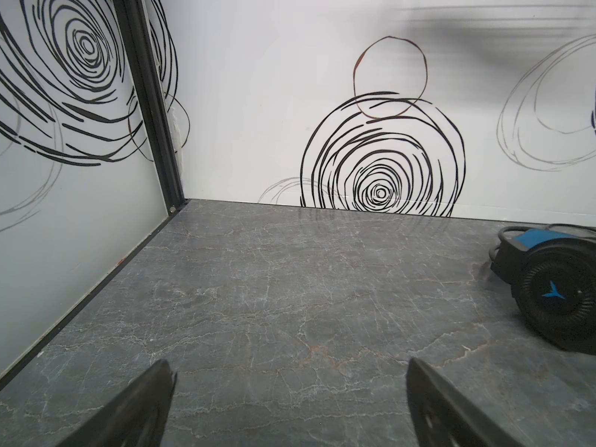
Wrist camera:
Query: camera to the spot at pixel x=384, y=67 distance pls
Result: Maybe 16.8 inches.
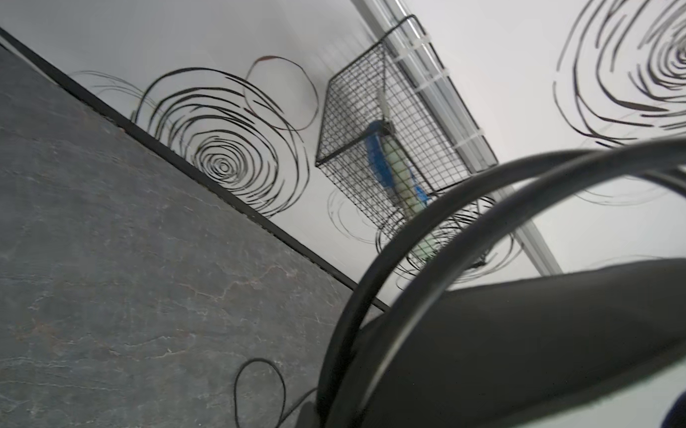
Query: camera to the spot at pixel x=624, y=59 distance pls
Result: Maybe 17.1 inches.
